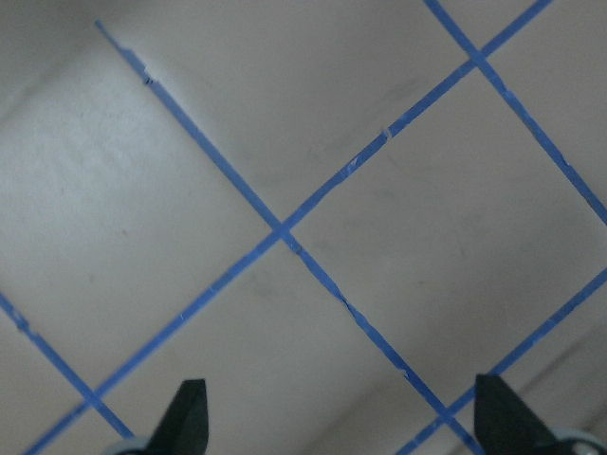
the spot at pixel x=144, y=232 depth (cm)	40.8
the spot at pixel x=449, y=436 camera range (cm)	42.4
the spot at pixel x=68, y=299 z-depth (cm)	41.1
point-to-point distance the spot at pixel x=20, y=372–the spot at pixel x=156, y=209 (cm)	20.3
dist the spot at pixel x=408, y=314 to the spot at pixel x=68, y=299 (cm)	31.8
distance from camera to the spot at pixel x=156, y=209 (cm)	40.7
the spot at pixel x=137, y=413 distance from lens (cm)	41.8
